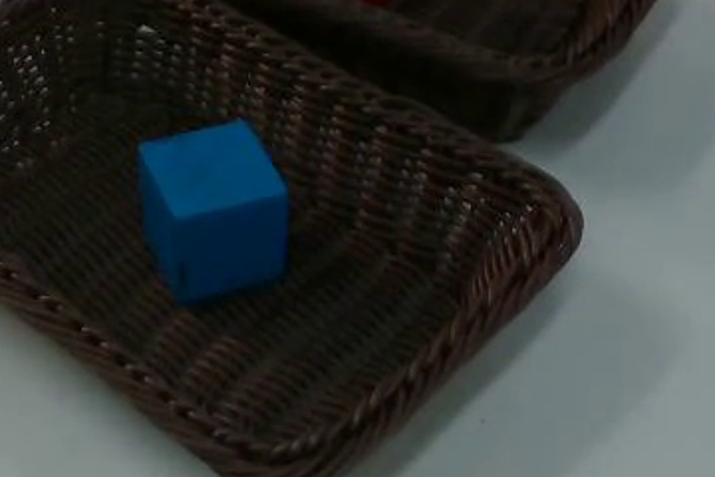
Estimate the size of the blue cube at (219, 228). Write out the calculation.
True size ≈ 6.8 cm
Endpoints: (196, 132), (235, 290)
Size in the image = √((235 - 196)² + (290 - 132)²) = 163 px
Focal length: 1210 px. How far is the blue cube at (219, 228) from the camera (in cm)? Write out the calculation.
Depth = focal length × true size / size in the image = 1210 × 6.8 / 163 = 50.5 cm
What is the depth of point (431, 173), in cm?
51.0
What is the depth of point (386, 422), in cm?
41.4
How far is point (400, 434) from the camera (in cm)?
48.0
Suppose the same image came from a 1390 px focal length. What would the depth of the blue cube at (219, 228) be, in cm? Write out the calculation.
Depth = focal length × true size / size in the image = 1390 × 6.8 / 163 = 58.0 cm
